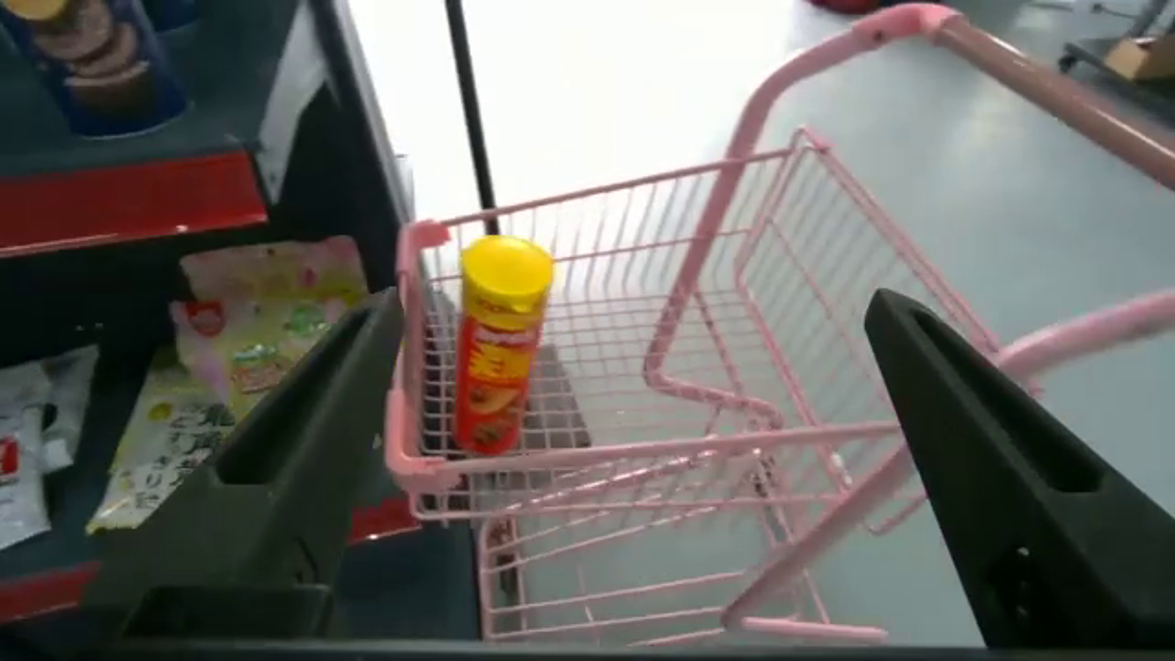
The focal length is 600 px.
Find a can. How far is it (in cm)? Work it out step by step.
Position in the image: (507, 267)
Edge pixels: (458, 343), (536, 347)
Span in pixels = √((536 - 458)² + (347 - 343)²) = 78 px
Physical span ≈ 6.2 cm
Distance from the camera = focal length · physical span / span in pixels = 600 · 6.2 / 78 = 47.7 cm
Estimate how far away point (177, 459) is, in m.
0.660
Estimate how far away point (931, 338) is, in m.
0.106
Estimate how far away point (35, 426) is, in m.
0.669
